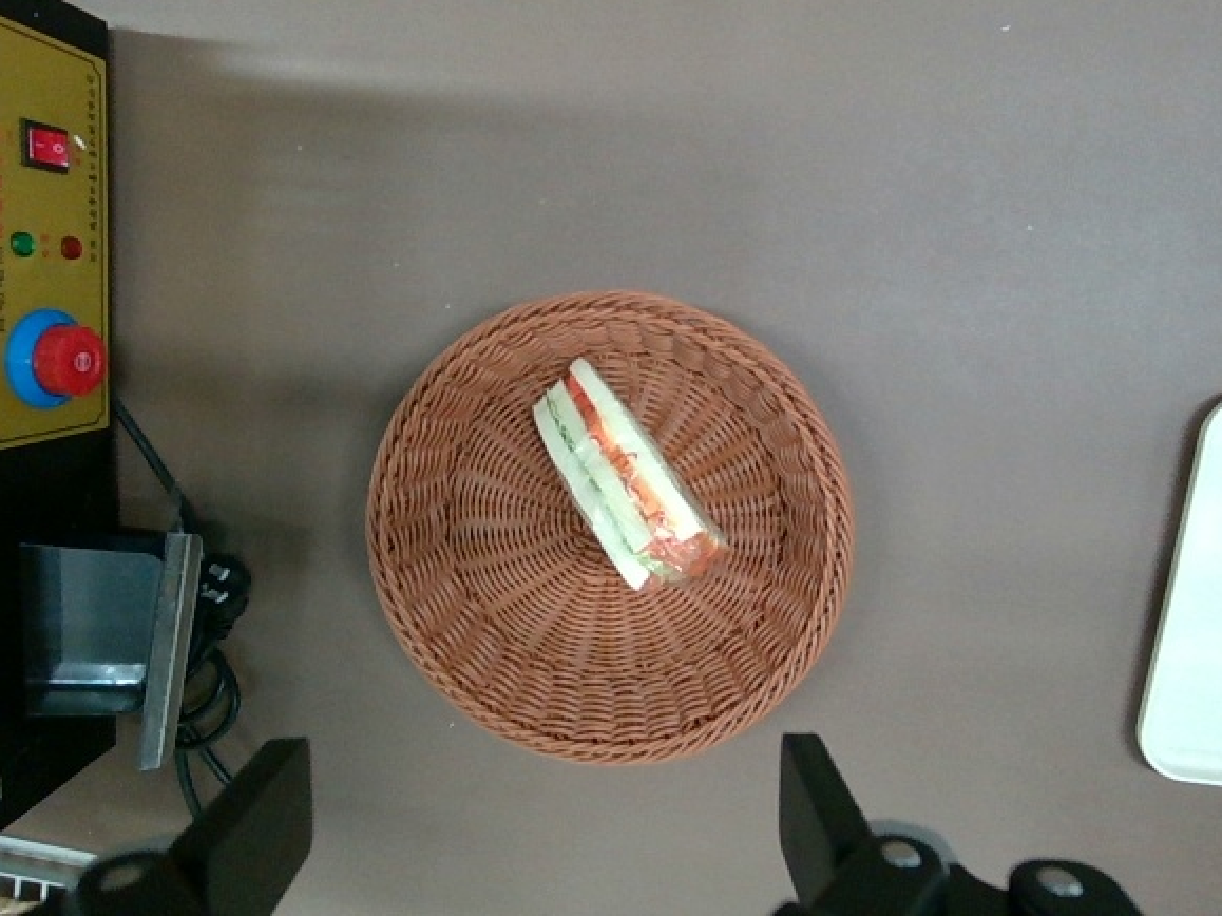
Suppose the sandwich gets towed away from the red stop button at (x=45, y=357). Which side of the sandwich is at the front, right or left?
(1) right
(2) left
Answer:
1
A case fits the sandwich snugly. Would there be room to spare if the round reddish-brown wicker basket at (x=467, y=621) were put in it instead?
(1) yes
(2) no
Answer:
2
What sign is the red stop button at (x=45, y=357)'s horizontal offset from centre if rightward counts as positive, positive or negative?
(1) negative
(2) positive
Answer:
1
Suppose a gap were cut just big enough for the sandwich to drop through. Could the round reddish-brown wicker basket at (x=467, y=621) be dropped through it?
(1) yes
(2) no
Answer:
2
